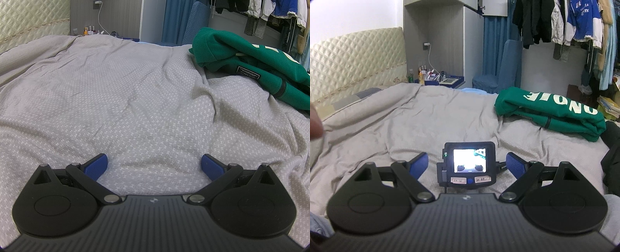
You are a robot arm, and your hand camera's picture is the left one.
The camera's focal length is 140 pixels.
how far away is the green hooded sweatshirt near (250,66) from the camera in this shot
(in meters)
0.257 meters
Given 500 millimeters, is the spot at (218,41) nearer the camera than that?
yes
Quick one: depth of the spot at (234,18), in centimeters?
147.2 centimeters
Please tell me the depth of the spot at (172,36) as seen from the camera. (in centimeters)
188.7 centimeters
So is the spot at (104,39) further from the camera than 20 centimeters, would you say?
yes
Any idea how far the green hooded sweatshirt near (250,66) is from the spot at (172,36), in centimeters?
198.6 centimeters
